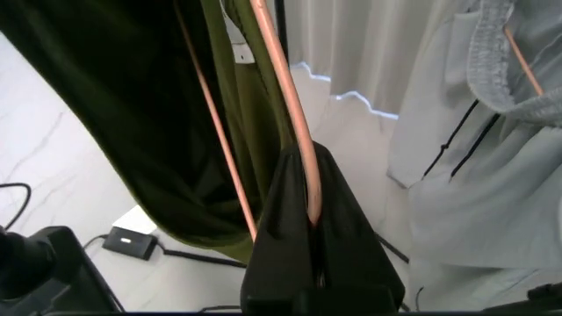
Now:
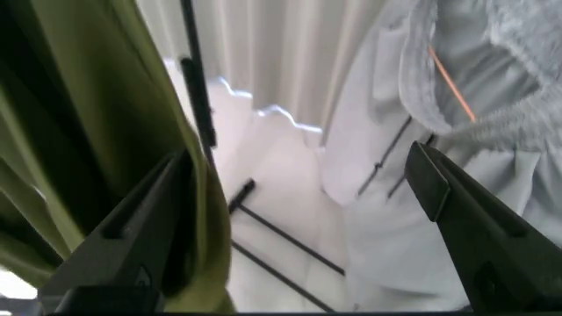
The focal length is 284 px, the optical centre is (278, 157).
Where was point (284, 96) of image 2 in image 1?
[363, 83]
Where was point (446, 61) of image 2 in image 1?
[524, 43]
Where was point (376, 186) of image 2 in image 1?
[441, 166]
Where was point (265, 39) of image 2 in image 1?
[345, 26]
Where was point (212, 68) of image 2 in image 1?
[296, 55]
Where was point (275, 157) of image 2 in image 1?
[348, 142]
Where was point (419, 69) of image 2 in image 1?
[490, 51]
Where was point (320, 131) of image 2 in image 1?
[396, 117]
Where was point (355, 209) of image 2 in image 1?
[420, 189]
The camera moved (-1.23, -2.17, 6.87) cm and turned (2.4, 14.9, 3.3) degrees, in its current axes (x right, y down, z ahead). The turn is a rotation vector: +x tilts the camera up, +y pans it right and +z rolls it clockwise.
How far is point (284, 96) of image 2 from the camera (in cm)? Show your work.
Same point in image 1: (363, 83)
Lens distortion: small
Corrected for the turn = (363, 83) rotated by (-2.4, -14.9, -3.3) degrees = (283, 96)
Disparity in x = 283 − 284 = -1 px, too small to triangulate
Estimated depth ≈ 149.2 cm
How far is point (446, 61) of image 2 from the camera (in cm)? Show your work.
Same point in image 1: (524, 43)
Lens distortion: too large to triangulate
Estimated depth ≈ 34.8 cm
